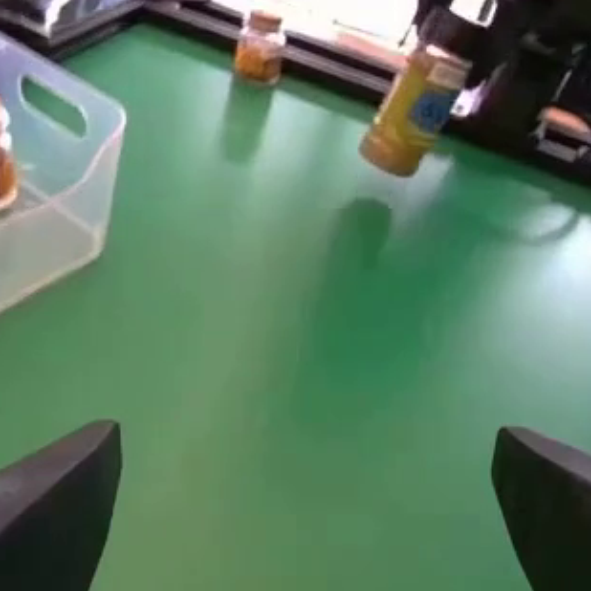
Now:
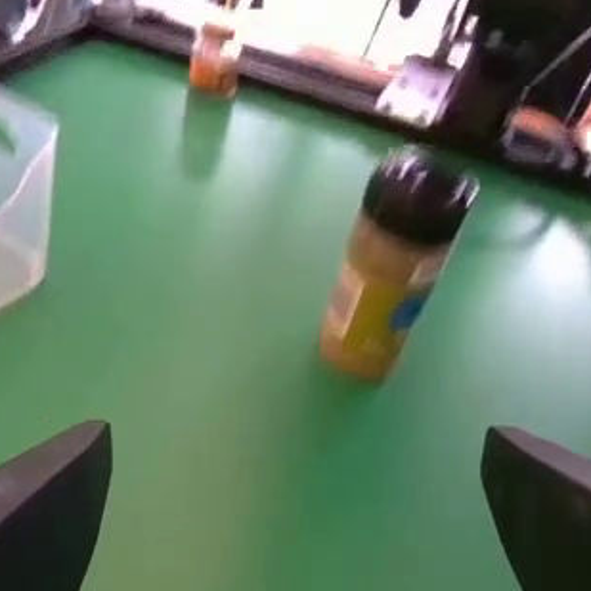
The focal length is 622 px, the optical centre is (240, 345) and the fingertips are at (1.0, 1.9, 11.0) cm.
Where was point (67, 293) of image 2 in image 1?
[123, 266]
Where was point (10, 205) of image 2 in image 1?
[79, 186]
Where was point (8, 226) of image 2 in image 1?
[75, 204]
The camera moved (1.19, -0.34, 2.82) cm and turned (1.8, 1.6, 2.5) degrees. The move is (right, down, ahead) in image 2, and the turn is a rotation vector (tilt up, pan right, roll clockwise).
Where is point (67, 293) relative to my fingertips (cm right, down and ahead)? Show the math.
Match in image 1: (123, 266)
Lens distortion: small
Without the rotation = (123, 266) rotated by (-1.8, -1.6, -2.5) degrees = (102, 291)
Parallax in x = 102 - 67 = 35 px
Pixels from centre = 102 - 240 = -138 px
Depth = (focal length × move right - pixels from centre × move ahead) / parallax = (622 × 1.19 - (-138) × 2.82) / 35 = (740.18 - (-389.16)) / 35 = 1129.34 / 35 = 32.3 cm
Right of the camera = (x - centre x) × depth / focal length = (67 - 240) × 32.3 / 622 = -9.0 cm
Down from the camera = (y - centre y) × depth / focal length = (293 - 345) × 32.3 / 622 = -2.7 cm
Offset = (right, down, depth) - fingertips = (-9.0, -2.7, 32.3) - (1.0, 1.9, 11.0) = (-10.0, -4.6, 21.3) cm
Would closing now pinch that exact spot? no
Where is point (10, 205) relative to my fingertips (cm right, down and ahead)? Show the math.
Match in image 1: (79, 186)
Lens distortion: small
Without the rotation = (79, 186) rotated by (-1.8, -1.6, -2.5) degrees = (55, 213)
Parallax in x = 55 - 10 = 45 px
Pixels from centre = 55 - 240 = -185 px
Depth = (focal length × move right - pixels from centre × move ahead) / parallax = (622 × 1.19 - (-185) × 2.82) / 45 = (740.18 - (-521.7)) / 45 = 1261.88 / 45 = 28.0 cm
Right of the camera = (x - centre x) × depth / focal length = (10 - 240) × 28.0 / 622 = -10.4 cm
Down from the camera = (y - centre y) × depth / focal length = (205 - 345) × 28.0 / 622 = -6.3 cm
Offset = (right, down, depth) - fingertips = (-10.4, -6.3, 28.0) - (1.0, 1.9, 11.0) = (-11.4, -8.2, 17.0) cm
Would closing now pinch that exact spot? no
